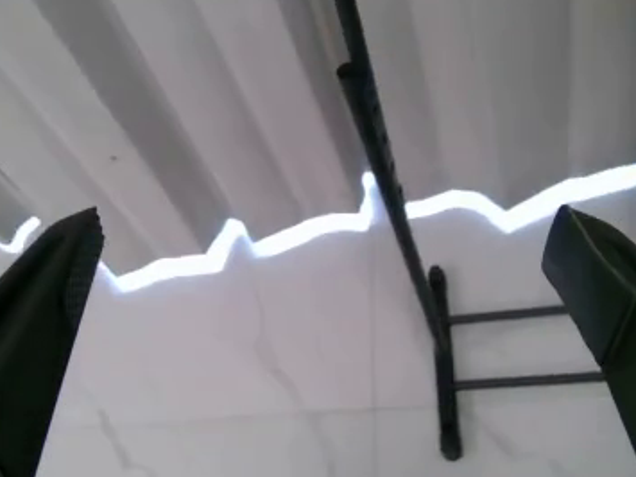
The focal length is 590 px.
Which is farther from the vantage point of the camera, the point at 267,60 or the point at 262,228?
the point at 262,228

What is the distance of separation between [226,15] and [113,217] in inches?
23.36

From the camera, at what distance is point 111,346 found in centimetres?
137.4

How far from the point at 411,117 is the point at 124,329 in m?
0.833

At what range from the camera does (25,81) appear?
1.028 m

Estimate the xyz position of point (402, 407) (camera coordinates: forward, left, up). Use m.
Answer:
(1.125, -0.160, -0.325)

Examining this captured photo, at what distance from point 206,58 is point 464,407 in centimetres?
79.9

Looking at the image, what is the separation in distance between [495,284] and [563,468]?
1.227 feet

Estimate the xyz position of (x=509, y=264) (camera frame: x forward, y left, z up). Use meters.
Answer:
(1.244, -0.398, -0.055)

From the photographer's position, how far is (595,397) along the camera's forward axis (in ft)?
3.542

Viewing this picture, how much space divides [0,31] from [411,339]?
948 millimetres

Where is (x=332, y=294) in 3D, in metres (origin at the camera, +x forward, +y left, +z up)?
(1.294, -0.030, -0.125)

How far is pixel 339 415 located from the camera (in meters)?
1.150

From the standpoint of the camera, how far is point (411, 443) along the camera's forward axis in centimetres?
108.6

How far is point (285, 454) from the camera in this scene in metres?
1.135

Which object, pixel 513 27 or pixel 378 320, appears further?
pixel 378 320

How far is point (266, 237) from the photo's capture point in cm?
141.4

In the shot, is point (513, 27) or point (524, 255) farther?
point (524, 255)

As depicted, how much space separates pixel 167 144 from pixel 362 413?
67.4 cm

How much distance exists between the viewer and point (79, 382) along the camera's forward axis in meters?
1.344

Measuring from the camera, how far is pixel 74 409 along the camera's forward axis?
1311 mm
